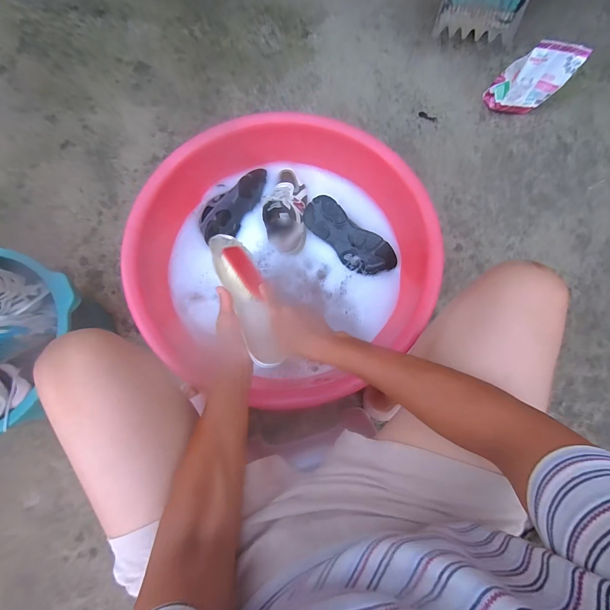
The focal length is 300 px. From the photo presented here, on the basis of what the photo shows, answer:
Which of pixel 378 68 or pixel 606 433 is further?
pixel 378 68

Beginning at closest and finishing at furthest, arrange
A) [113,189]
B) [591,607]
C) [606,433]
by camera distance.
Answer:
[591,607] < [606,433] < [113,189]

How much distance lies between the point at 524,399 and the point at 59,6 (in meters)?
1.887

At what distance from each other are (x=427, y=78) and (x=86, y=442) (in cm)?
135.2

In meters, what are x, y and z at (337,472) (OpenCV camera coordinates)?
(0.043, 0.218, 0.383)

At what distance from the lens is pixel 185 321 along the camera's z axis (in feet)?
2.358

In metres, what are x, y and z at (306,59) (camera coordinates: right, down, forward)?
(0.004, -0.869, 1.047)

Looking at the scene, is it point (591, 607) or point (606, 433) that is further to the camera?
point (606, 433)

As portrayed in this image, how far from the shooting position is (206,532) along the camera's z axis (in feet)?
0.935

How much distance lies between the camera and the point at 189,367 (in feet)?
2.024

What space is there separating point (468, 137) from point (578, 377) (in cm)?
81.0

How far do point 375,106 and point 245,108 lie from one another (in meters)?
0.441

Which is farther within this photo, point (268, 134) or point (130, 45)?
point (130, 45)

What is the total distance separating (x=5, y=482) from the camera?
0.714 metres

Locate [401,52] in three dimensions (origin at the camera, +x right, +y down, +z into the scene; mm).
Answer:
(347, -909, 1063)

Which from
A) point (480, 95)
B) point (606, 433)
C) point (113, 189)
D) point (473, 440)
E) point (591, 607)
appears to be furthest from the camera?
point (480, 95)

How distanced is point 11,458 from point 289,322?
2.796 feet

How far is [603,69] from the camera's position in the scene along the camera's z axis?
1007 mm

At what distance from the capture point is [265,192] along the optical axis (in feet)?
2.658

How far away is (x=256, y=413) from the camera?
0.722 meters

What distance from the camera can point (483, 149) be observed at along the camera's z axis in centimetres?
97.5

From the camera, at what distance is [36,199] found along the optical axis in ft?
2.903

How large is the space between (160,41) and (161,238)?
2.848 feet
